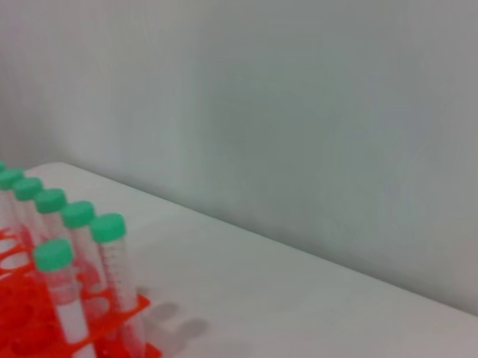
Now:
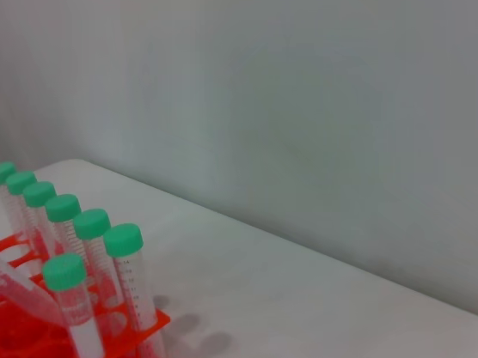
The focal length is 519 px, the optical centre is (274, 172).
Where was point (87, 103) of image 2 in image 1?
[71, 107]
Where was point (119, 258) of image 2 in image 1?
[104, 244]
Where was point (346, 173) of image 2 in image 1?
[315, 172]
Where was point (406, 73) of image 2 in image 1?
[367, 80]
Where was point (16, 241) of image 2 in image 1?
[3, 236]
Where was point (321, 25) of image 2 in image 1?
[291, 36]
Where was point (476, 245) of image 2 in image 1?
[431, 236]
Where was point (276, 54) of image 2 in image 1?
[251, 62]
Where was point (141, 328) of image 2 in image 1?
[123, 309]
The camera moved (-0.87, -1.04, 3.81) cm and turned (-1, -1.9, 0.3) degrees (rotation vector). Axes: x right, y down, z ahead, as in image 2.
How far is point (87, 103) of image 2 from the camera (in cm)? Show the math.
Match in image 1: (71, 107)
Lens distortion: small
Corrected for the turn = (71, 107) rotated by (1, 1.9, -0.3) degrees = (90, 100)
Shift in x = 90 - 87 = 3 px, too small to triangulate
Depth ≈ 73.8 cm
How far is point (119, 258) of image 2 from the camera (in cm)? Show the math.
Match in image 1: (104, 244)
Lens distortion: small
Corrected for the turn = (104, 244) rotated by (1, 1.9, -0.3) degrees = (124, 235)
Shift in y = 235 - 258 = -23 px
Pixels from centre = 235 - 172 = 63 px
Depth = (focal length · move down - pixels from centre · move ahead) / shift = (519 · (-1.04) - 63 · 3.81) / (-23) = (-539.76 - 240.03) / (-23) = -779.79 / (-23) = 33.9 cm
